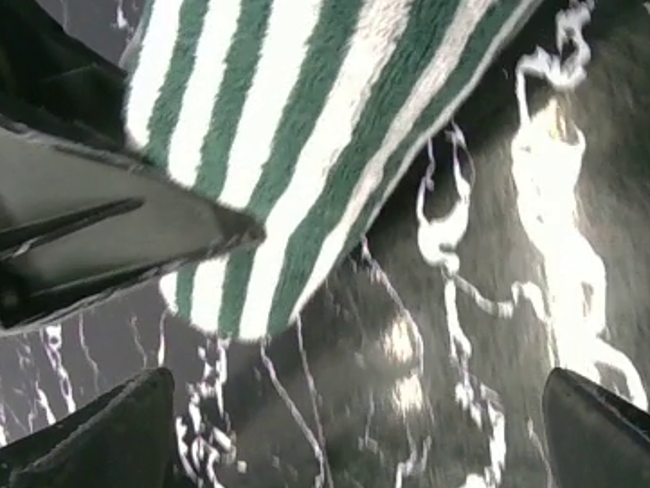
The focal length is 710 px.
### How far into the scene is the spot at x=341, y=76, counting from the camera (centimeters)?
16.7 centimeters

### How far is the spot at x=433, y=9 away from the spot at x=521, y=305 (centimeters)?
11.1 centimeters

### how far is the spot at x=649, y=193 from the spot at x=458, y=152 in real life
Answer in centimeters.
6.1 centimeters

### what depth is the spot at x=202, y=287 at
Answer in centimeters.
23.2 centimeters

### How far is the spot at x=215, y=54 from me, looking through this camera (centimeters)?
17.4 centimeters

